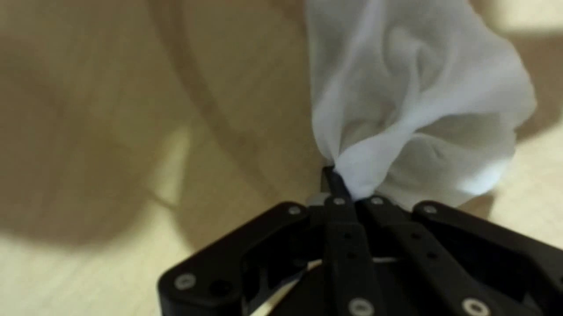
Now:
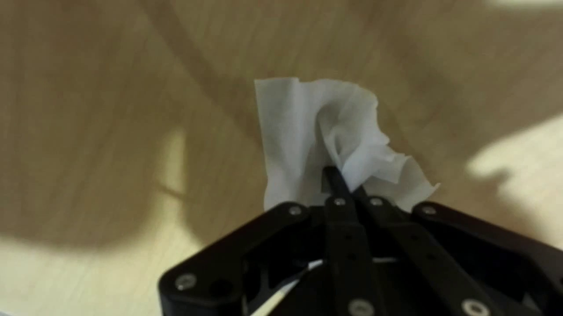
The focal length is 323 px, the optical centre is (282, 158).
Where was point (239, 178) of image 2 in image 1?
hidden
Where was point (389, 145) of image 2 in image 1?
hidden
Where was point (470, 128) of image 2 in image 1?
hidden
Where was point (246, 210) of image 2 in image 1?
hidden
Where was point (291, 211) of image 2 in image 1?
on the gripper
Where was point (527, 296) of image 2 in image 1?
on the gripper
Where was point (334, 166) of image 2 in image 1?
moved
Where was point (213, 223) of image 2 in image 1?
hidden
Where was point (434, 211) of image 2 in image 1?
on the gripper
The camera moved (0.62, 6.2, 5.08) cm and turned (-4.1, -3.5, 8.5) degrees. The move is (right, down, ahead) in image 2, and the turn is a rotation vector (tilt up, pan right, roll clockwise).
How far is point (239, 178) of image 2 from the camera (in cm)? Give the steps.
Match in image 1: hidden, so can't triangulate
Depth ≈ 19.0 cm
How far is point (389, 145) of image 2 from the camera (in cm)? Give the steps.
Match in image 1: hidden, so can't triangulate
Depth ≈ 16.6 cm
